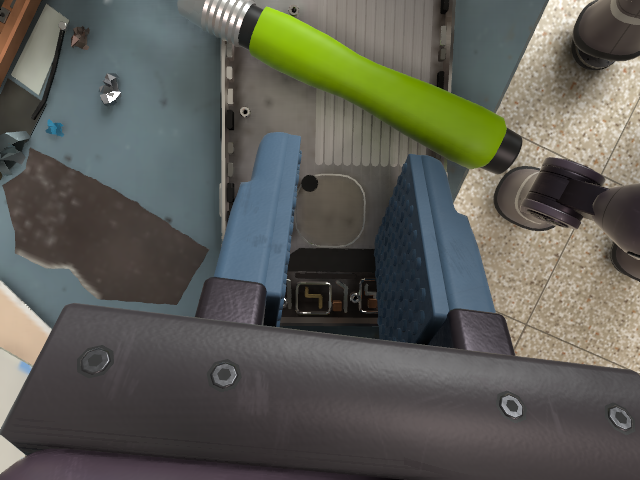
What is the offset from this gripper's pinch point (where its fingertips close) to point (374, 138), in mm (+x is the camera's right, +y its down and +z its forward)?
(11, -20, 11)

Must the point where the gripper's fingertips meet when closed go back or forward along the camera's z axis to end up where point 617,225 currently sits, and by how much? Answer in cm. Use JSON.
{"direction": "forward", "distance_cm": 35.1}

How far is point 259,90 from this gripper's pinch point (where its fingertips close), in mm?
44

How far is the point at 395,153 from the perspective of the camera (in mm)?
142

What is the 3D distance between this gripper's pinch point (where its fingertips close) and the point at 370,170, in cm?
1.8

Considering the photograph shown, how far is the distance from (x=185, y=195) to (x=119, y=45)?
5.1 cm

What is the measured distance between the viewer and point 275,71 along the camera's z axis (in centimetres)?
13.8

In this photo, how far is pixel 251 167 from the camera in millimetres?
141

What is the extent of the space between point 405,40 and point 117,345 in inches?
4.87

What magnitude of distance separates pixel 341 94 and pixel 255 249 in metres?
0.062

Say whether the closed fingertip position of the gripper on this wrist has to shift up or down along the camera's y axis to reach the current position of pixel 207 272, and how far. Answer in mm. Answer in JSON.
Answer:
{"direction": "down", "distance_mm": 25}

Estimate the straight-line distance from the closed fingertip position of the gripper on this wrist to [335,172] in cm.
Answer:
1.5

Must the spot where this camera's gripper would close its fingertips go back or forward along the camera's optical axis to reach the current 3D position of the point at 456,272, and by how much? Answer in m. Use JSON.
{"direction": "back", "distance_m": 0.041}

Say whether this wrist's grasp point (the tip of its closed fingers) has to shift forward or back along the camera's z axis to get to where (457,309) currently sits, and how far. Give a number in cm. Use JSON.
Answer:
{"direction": "back", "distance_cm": 4.8}

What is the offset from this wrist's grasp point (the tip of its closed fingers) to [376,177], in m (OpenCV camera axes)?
(0.012, -0.007, 0.013)

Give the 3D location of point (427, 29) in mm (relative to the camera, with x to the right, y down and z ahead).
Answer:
(34, -68, 138)

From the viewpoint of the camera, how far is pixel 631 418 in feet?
0.220

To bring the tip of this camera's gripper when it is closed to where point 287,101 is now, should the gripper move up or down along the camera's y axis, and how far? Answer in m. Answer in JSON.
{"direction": "up", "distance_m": 0.031}

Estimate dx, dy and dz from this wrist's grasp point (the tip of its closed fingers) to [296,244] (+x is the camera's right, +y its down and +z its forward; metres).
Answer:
(-0.015, 0.015, 0.014)

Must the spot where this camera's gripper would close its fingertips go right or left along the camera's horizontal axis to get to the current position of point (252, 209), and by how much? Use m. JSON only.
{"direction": "left", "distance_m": 0.021}
